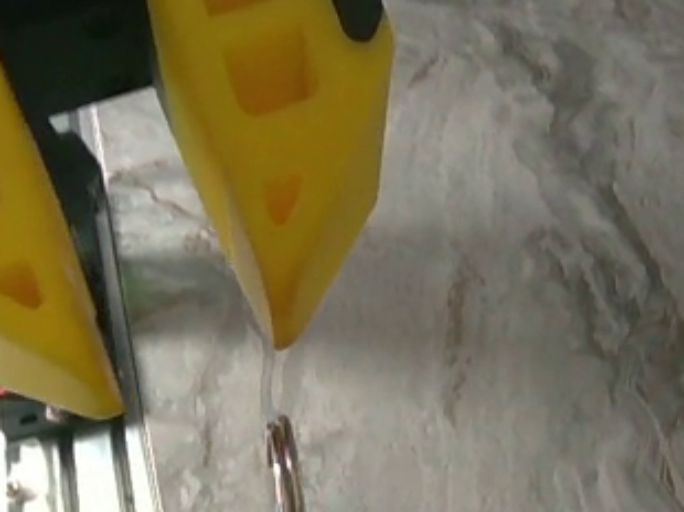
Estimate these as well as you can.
Relative to the camera, the spot at x=283, y=276 sits at a depth of 3.9 inches.
The estimated distance from the spot at x=508, y=510 to the spot at x=674, y=217 is 9.5 inches.
The z-distance from the camera to the spot at x=663, y=371 is 19.5 inches.
The 3D distance between the spot at x=508, y=131 and the spot at x=290, y=360 comes to 9.8 inches.
From the viewpoint of this photo, the spot at x=508, y=131 is 25.0 inches away.
